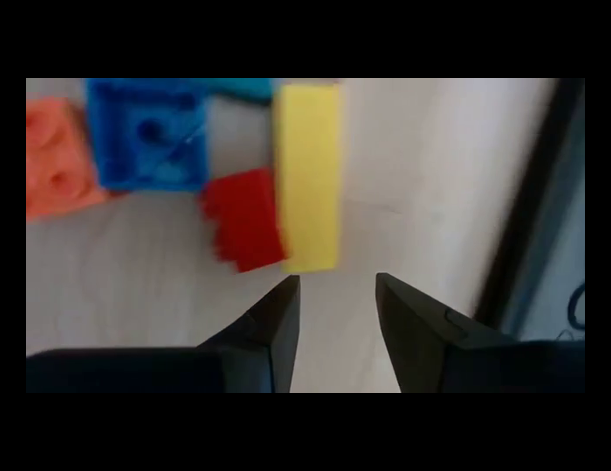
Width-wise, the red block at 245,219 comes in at 20 mm.
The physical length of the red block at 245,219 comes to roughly 32 mm.
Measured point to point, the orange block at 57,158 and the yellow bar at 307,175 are 77 mm apart.
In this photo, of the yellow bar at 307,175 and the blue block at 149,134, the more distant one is the yellow bar.
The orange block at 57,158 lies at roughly 81 mm from the camera.
